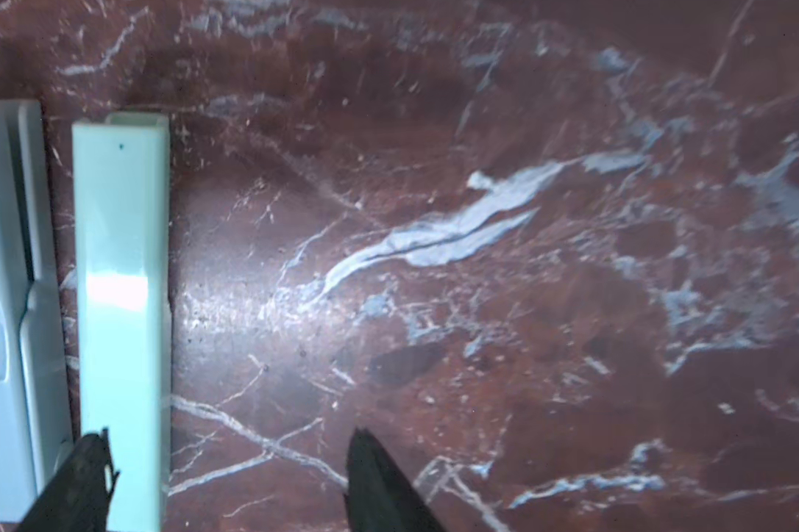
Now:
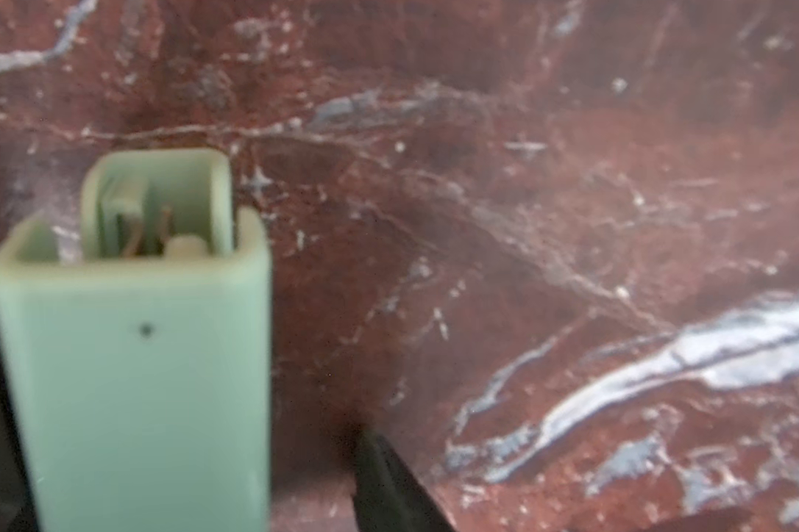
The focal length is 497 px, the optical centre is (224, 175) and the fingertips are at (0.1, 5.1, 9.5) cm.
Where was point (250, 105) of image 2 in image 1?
[181, 97]
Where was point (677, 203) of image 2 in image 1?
[379, 161]
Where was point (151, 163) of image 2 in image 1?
[135, 117]
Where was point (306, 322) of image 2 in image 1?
[203, 206]
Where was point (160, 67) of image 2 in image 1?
[143, 77]
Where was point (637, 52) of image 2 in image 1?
[351, 88]
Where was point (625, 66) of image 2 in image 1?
[346, 93]
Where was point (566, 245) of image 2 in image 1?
[328, 177]
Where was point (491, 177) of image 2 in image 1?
[290, 140]
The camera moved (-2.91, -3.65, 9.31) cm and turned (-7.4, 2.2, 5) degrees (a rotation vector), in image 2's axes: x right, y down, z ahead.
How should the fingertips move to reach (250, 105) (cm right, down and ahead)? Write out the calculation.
In image 1: (181, 97)
Lens distortion: small
With the camera's turn undone = (181, 97) rotated by (7.4, -2.2, -5) degrees = (150, 34)
Parallax in x = 150 - 250 = -100 px
Pixels from centre = 150 - 224 = -74 px
Depth = (focal length * move right - pixels from centre * move ahead) / parallax = (497 * (-2.91) - (-74) * 9.31) / (-100) = (-1446.27 - (-688.94)) / (-100) = -757.33 / (-100) = 7.6 cm
Right of the camera = (x - centre x) * depth / focal length = (250 - 224) * 7.6 / 497 = 0.4 cm
Down from the camera = (y - centre y) * depth / focal length = (105 - 175) * 7.6 / 497 = -1.1 cm
Offset = (right, down, depth) - fingertips = (0.4, -1.1, 7.6) - (0.1, 5.1, 9.5) = (0.3, -6.2, -1.9) cm
If I closed now, would that point be between the fingertips? no
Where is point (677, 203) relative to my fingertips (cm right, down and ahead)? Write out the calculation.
In image 1: (379, 161)
Lens distortion: small
With the camera's turn undone = (379, 161) rotated by (7.4, -2.2, -5) degrees = (356, 84)
Parallax in x = 356 - 677 = -321 px
Pixels from centre = 356 - 224 = 132 px
Depth = (focal length * move right - pixels from centre * move ahead) / parallax = (497 * (-2.91) - 132 * 9.31) / (-321) = (-1446.27 - 1228.92) / (-321) = -2675.19 / (-321) = 8.3 cm
Right of the camera = (x - centre x) * depth / focal length = (677 - 224) * 8.3 / 497 = 7.6 cm
Down from the camera = (y - centre y) * depth / focal length = (203 - 175) * 8.3 / 497 = 0.5 cm
Offset = (right, down, depth) - fingertips = (7.6, 0.5, 8.3) - (0.1, 5.1, 9.5) = (7.5, -4.6, -1.2) cm
If I closed now, would that point be between the fingertips? no
